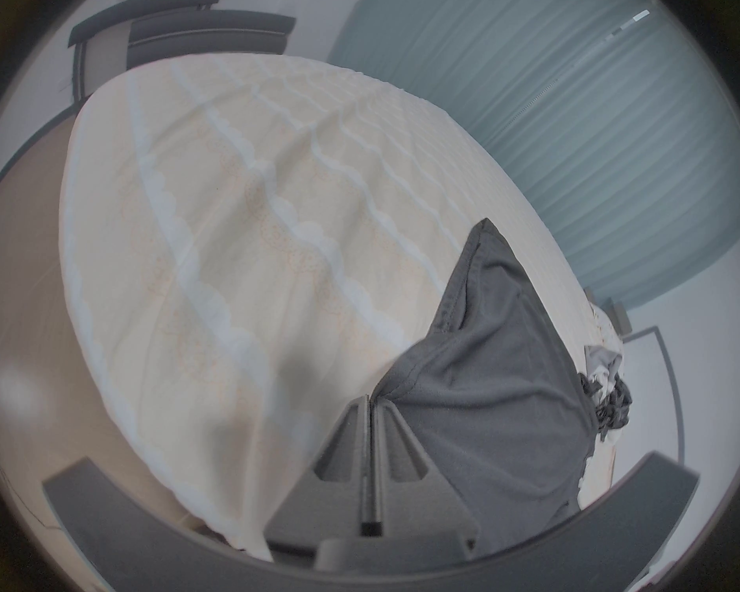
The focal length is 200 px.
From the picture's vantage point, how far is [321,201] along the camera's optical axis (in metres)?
0.142

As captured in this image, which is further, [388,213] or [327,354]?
[388,213]

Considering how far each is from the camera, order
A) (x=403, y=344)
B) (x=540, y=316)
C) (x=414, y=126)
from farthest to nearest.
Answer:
(x=414, y=126)
(x=540, y=316)
(x=403, y=344)

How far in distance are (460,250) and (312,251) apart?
171 mm

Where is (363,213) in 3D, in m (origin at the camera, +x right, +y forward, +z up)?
(-0.005, 0.161, 0.068)

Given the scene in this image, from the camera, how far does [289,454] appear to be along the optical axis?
0.078m

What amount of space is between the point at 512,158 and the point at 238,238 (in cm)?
164.2

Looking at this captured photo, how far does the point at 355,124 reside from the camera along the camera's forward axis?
227mm

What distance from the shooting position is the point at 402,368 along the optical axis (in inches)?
4.61

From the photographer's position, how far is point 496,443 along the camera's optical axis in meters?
0.131

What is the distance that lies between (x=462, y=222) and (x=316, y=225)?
0.686 feet

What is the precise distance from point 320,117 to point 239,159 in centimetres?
13.9

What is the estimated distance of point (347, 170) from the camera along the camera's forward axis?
0.174m

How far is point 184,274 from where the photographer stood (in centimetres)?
8.3

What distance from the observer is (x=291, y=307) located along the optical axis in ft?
0.347

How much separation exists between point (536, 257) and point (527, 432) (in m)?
0.441

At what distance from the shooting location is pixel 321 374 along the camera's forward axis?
0.330 ft

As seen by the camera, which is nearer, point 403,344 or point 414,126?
point 403,344

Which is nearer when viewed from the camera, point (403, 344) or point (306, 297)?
point (306, 297)

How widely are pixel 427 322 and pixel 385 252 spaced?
6.2cm

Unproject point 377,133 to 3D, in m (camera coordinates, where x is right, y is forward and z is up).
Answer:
(0.010, 0.246, 0.233)

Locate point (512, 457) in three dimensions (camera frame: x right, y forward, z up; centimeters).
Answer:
(12.8, 12.9, -14.4)

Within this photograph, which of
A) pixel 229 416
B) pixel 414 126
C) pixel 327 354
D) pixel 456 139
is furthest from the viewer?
pixel 456 139
